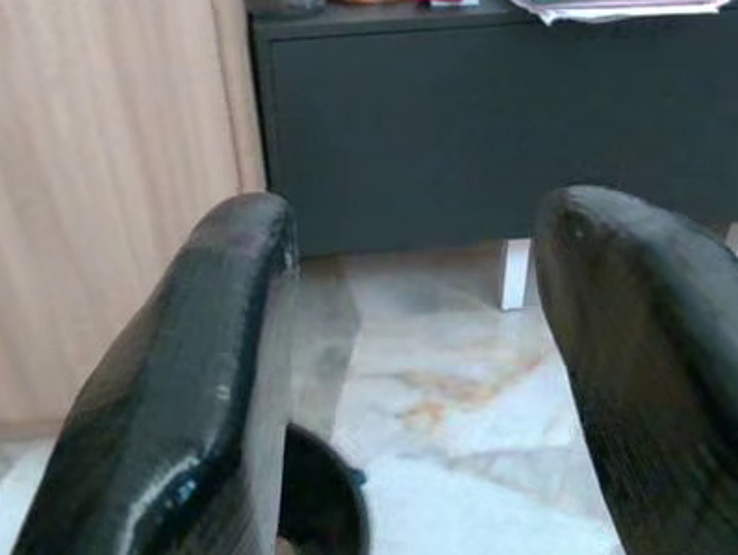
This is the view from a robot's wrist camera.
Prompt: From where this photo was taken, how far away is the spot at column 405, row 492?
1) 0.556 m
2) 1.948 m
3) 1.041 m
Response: 3

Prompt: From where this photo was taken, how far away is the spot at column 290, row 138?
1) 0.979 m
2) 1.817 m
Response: 1

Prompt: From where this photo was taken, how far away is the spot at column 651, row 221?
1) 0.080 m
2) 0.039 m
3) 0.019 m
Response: 1

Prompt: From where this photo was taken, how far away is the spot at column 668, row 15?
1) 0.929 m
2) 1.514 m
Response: 1

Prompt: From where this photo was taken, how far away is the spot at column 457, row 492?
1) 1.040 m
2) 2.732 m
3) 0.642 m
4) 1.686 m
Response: 1

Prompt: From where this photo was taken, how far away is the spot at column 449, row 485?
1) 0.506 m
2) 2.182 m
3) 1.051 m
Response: 3

